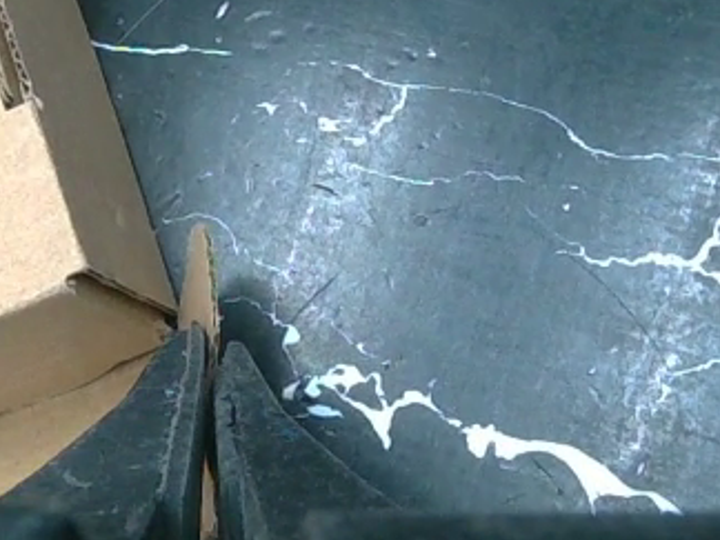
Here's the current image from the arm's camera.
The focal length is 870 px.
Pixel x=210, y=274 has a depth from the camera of 158 mm.
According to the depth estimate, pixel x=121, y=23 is 190 mm from the camera.
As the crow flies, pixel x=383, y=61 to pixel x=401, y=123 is 14 mm.
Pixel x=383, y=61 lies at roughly 183 mm from the camera.
